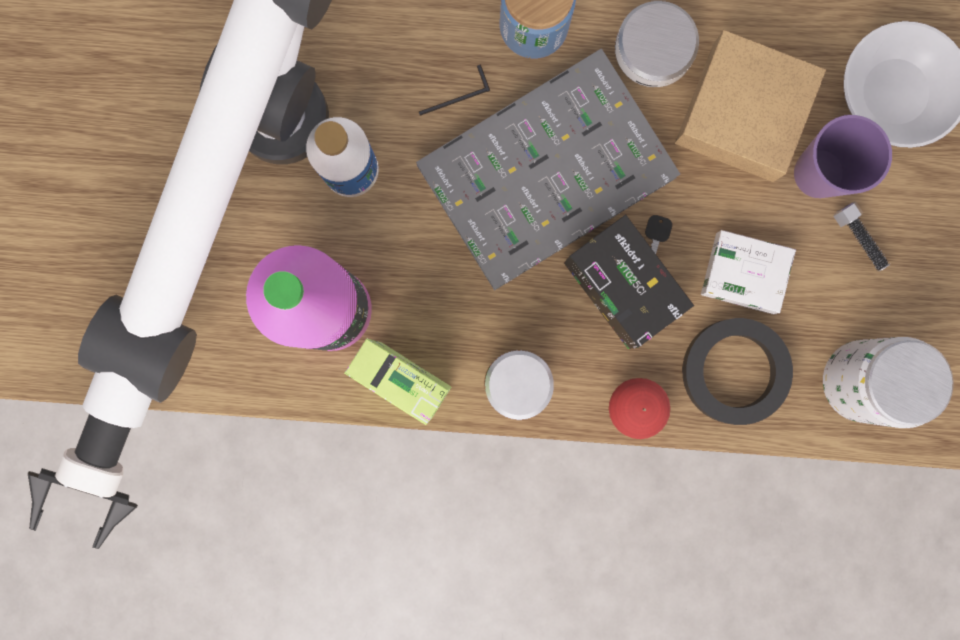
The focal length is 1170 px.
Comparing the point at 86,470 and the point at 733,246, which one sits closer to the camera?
the point at 86,470

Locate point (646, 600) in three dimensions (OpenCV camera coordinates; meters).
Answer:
(0.304, 0.512, 2.130)

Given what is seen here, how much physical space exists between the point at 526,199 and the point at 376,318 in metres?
0.203

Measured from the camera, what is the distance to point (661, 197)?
1.247 metres

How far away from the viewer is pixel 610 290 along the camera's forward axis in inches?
45.74

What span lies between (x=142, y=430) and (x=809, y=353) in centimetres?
133.2

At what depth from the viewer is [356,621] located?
2126 millimetres

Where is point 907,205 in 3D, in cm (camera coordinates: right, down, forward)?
(45.8, -12.3, 124.8)

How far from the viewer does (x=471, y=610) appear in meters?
2.127

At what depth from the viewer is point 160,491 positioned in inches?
84.01

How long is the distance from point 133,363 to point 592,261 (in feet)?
1.485

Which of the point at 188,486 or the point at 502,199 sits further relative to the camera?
the point at 188,486

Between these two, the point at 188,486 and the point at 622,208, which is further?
the point at 188,486

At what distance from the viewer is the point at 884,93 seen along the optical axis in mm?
1249

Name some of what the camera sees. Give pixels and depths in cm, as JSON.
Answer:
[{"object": "hex key", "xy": [463, 97], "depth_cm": 124.6}, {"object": "cup", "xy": [844, 158], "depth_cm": 123.2}]

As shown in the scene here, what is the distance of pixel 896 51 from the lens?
124.6 cm

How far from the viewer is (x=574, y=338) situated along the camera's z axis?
1.240m

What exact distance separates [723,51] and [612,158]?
6.15 inches
